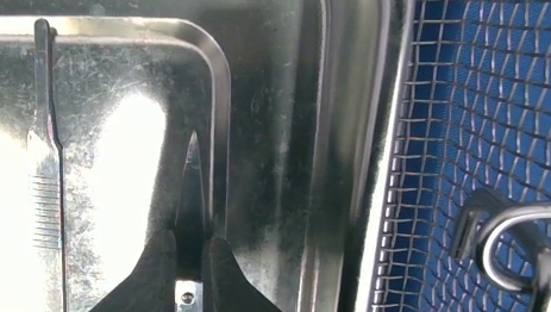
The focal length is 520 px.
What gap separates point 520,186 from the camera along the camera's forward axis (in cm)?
11.8

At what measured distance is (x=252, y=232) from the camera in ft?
0.506

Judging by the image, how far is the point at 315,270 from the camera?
0.526 ft

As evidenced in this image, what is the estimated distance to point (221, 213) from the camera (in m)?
0.152

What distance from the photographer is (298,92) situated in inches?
5.64

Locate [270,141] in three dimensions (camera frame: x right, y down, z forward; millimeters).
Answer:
(-2, -4, 147)

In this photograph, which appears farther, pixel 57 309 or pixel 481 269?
pixel 57 309

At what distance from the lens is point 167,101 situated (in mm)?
141

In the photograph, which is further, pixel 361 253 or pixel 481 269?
pixel 361 253

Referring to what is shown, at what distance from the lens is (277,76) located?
0.142 metres

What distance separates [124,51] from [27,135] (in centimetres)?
3.8

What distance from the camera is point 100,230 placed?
0.495ft

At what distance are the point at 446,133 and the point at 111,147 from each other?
0.093 metres

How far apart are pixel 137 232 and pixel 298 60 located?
2.72 inches

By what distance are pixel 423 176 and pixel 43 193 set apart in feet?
0.364

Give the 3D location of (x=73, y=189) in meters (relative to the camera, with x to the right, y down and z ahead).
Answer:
(-0.060, 0.010, 0.146)

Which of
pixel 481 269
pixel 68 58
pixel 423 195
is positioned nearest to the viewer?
pixel 481 269

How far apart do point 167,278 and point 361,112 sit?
7.1cm

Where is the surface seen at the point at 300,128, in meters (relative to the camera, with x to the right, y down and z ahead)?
(0.006, -0.008, 0.146)

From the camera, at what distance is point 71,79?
0.449ft

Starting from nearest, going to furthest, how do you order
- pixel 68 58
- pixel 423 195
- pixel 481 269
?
1. pixel 481 269
2. pixel 68 58
3. pixel 423 195

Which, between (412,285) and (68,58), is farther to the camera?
(412,285)

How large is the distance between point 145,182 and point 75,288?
0.044 metres
